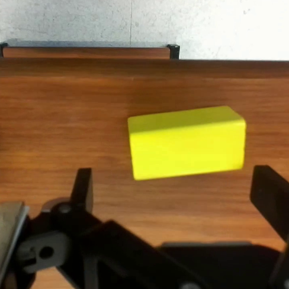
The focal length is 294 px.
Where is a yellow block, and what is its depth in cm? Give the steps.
Pixel: (188, 141)
Edge pixels: (129, 149), (245, 135)
Apparent size = √((245 - 129)² + (149 - 135)²) = 117 px
Real size ≈ 6.1 cm
Depth = focal length · real size / apparent size = 294 · 6.1 / 117 = 15.3 cm
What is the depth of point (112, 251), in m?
0.08
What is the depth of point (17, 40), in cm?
90.7
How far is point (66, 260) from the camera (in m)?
0.12
